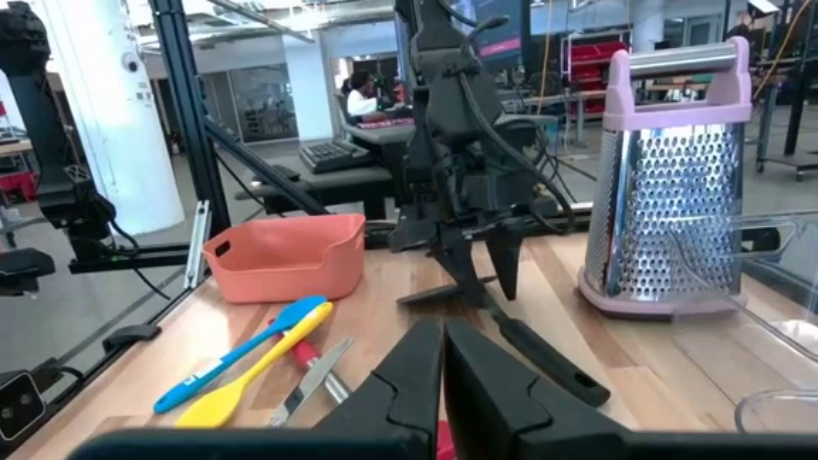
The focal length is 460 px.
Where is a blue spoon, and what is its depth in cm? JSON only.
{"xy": [304, 305], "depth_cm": 51.6}
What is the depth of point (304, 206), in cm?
78.6
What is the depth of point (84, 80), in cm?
329.9
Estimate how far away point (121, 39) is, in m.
3.31
